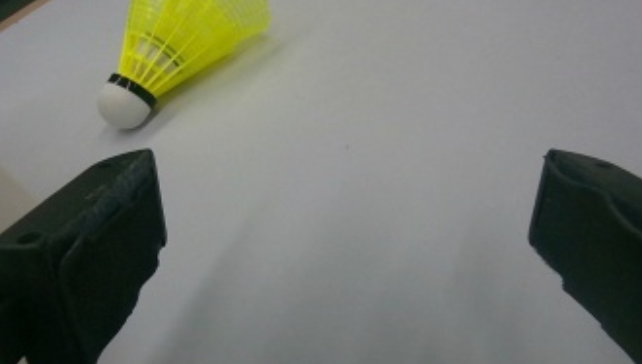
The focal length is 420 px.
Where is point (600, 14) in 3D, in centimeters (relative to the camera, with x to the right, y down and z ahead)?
(14.5, -8.7, 22.0)

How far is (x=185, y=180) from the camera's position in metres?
0.20

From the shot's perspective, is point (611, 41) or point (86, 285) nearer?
point (86, 285)

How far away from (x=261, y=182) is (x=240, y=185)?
0.01m

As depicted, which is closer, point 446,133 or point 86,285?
point 86,285

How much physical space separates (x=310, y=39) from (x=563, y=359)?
8.39 inches

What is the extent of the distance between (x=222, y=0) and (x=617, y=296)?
0.23m

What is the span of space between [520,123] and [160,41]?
0.18 m

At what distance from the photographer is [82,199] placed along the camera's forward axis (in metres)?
0.07

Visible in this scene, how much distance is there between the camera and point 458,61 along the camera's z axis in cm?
21.8

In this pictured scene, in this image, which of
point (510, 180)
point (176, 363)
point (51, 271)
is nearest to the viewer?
point (51, 271)

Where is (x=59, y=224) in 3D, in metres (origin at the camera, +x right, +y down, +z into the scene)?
(-0.042, 0.007, 0.067)

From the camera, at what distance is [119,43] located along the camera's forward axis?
0.32 metres

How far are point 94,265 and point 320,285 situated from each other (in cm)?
8.9

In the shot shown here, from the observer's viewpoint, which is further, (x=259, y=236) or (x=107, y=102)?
(x=107, y=102)

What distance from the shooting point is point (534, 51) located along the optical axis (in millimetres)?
210

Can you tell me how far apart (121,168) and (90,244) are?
20mm

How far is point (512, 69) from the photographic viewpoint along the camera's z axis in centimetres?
20.5

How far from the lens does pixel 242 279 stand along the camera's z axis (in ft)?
0.51

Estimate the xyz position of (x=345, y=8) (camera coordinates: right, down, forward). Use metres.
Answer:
(0.016, -0.114, 0.279)

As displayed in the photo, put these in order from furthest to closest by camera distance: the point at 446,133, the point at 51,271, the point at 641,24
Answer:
the point at 641,24
the point at 446,133
the point at 51,271

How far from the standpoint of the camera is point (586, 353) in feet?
0.38

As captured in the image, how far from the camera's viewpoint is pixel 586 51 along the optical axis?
20.2cm
